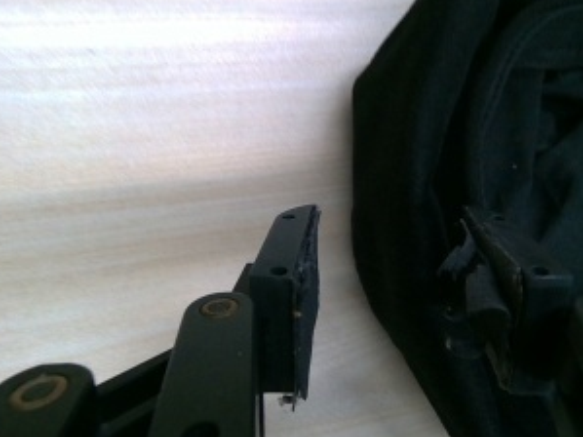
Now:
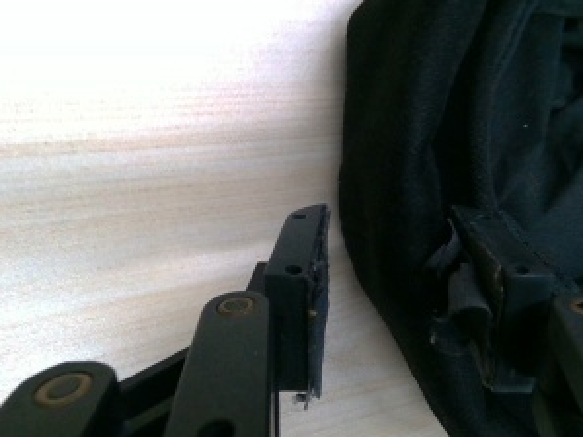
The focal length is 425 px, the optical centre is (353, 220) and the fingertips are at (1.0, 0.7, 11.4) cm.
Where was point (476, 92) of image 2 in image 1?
[468, 139]
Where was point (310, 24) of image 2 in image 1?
[319, 90]
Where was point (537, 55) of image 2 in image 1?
[520, 105]
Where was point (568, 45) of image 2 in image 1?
[548, 95]
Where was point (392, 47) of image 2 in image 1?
[390, 107]
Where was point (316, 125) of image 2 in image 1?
[328, 176]
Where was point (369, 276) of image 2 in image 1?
[385, 305]
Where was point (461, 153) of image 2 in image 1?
[456, 193]
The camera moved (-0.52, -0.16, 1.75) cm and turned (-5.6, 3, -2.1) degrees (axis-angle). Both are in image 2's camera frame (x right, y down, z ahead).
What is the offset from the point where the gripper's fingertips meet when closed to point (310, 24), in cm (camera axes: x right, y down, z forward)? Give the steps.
In image 1: (319, 90)
Lens distortion: small
With the camera's turn undone = (319, 90) rotated by (5.6, -3, 2.1) degrees = (301, 41)
Disparity in y = 41 - 24 = 17 px
Pixels from centre = 41 - 220 = -179 px
Depth = (focal length * move down - pixels from centre * move ahead) / disparity = (425 * (-0.16) - (-179) * 1.75) / 17 = (-68 - (-313.25)) / 17 = 245.25 / 17 = 14.4 cm
Right of the camera = (x - centre x) * depth / focal length = (310 - 353) * 14.4 / 425 = -1.5 cm
Down from the camera = (y - centre y) * depth / focal length = (24 - 220) * 14.4 / 425 = -6.6 cm
From the fingertips = (right, down, depth) - fingertips = (-1.5, -6.6, 14.4) - (1.0, 0.7, 11.4) = (-2.5, -7.3, 3.0) cm
Between the fingers? no
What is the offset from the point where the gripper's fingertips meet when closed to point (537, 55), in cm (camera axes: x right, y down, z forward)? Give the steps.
In image 1: (520, 105)
Lens distortion: small
With the camera's turn undone = (520, 105) rotated by (5.6, -3, 2.1) degrees = (504, 68)
Disparity in x = 504 - 537 = -33 px
Pixels from centre = 504 - 353 = 151 px
Depth = (focal length * move right - pixels from centre * move ahead) / disparity = (425 * (-0.52) - 151 * 1.75) / (-33) = (-221 - 264.25) / (-33) = -485.25 / (-33) = 14.7 cm
Right of the camera = (x - centre x) * depth / focal length = (537 - 353) * 14.7 / 425 = 6.4 cm
Down from the camera = (y - centre y) * depth / focal length = (55 - 220) * 14.7 / 425 = -5.7 cm
From the fingertips = (right, down, depth) - fingertips = (6.4, -5.7, 14.7) - (1.0, 0.7, 11.4) = (5.4, -6.4, 3.3) cm
Between the fingers? no
